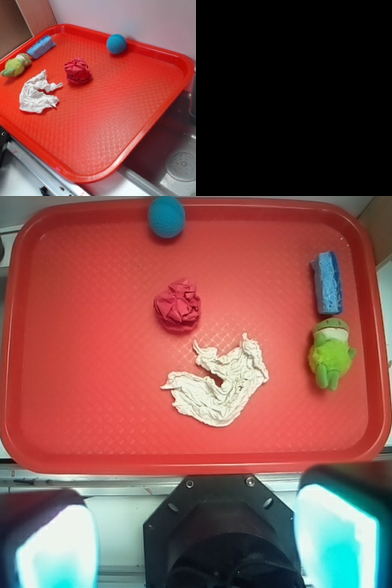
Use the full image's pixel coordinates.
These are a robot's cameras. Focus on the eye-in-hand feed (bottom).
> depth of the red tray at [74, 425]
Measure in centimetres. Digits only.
30.9
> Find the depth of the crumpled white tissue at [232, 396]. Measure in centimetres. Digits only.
30.7
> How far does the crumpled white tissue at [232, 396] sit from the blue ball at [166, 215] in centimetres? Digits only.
22.1
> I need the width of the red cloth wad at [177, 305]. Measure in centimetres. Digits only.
5.3
